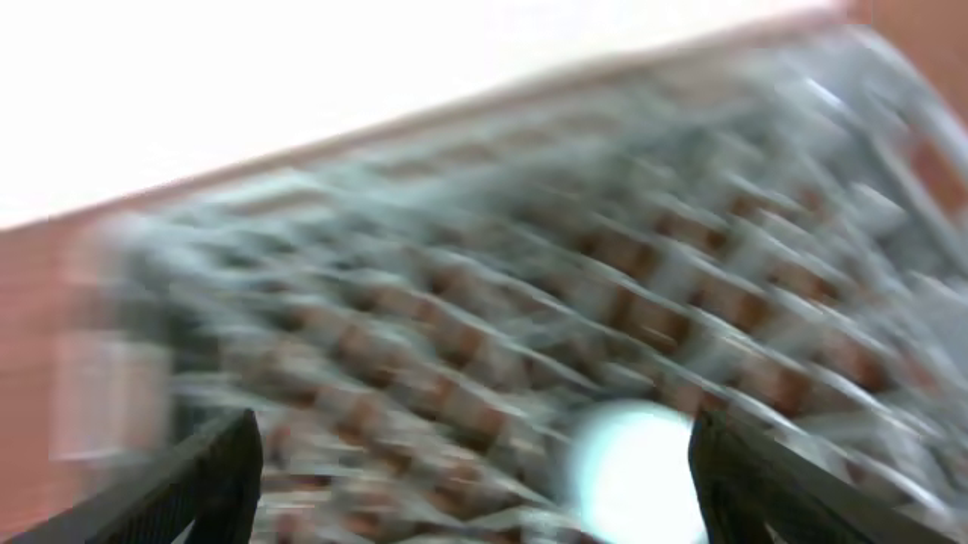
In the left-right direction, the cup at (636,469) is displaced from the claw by 9.4 cm to the right.
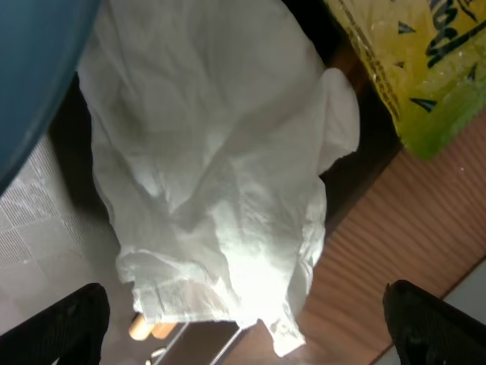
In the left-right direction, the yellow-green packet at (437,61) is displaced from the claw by 5.6 cm to the right.
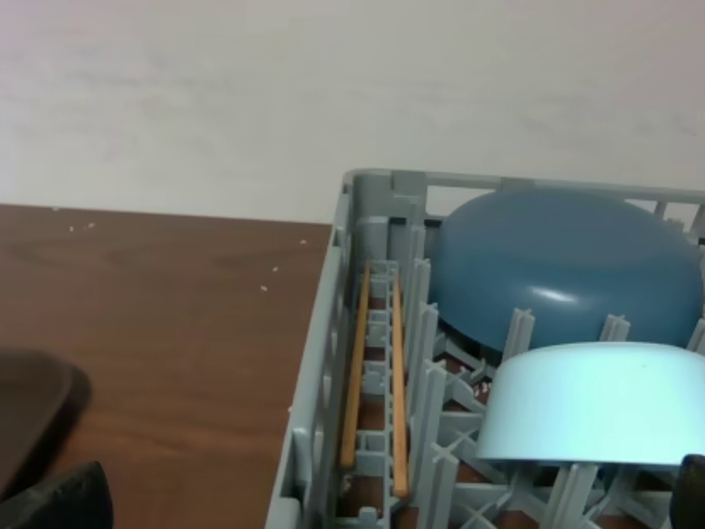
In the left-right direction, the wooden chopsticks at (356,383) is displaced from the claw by 2.4 cm to the left.
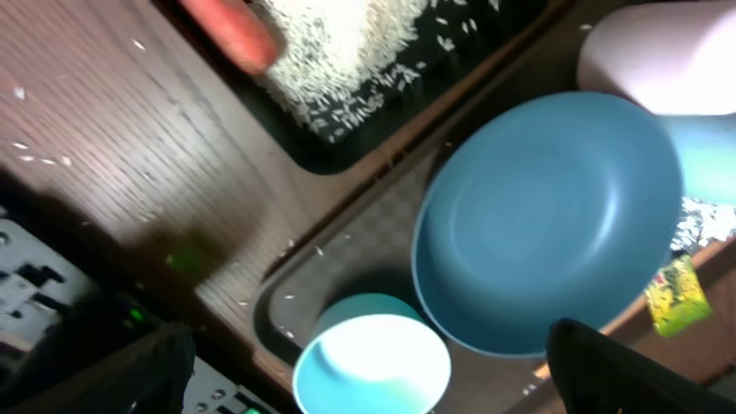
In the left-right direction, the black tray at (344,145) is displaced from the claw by 1.9 cm to the left.
